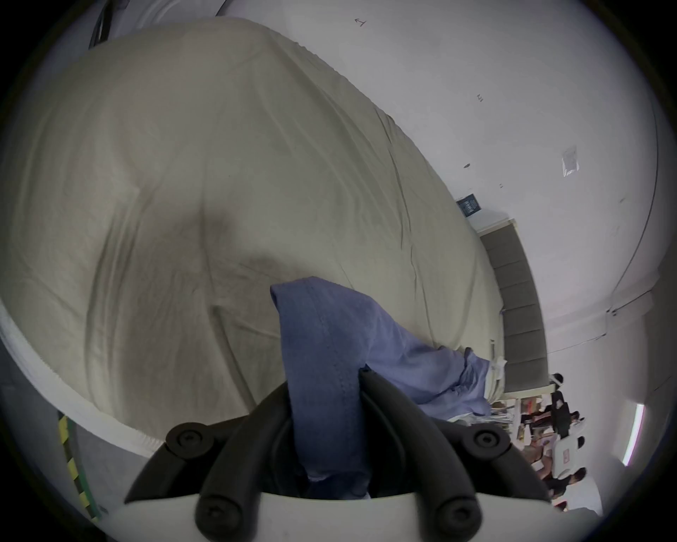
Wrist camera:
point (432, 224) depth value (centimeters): 51
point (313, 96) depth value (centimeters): 31
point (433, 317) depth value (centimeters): 36
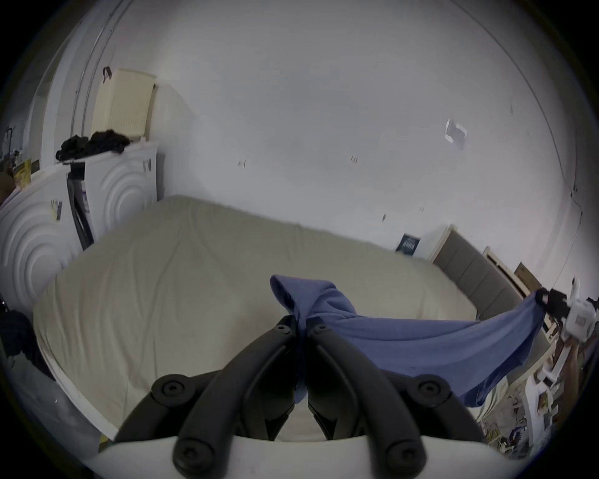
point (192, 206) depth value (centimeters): 90
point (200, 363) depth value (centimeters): 30
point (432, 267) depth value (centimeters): 107
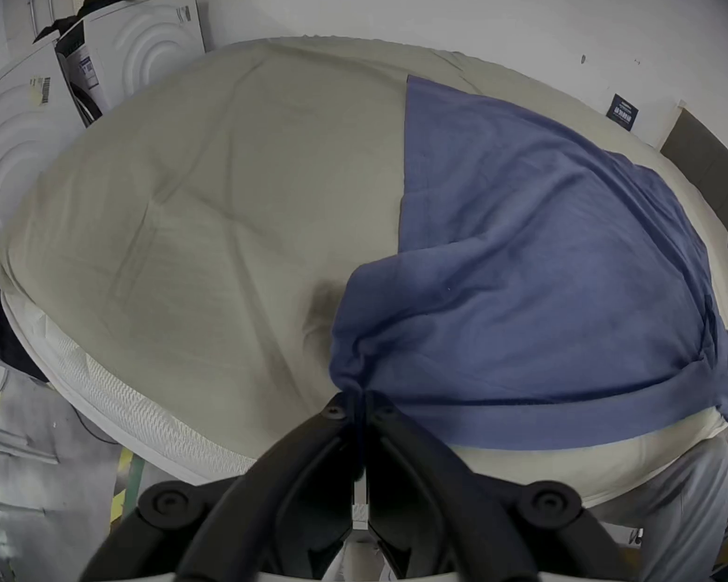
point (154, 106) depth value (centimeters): 31
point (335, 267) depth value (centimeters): 17
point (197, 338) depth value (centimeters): 14
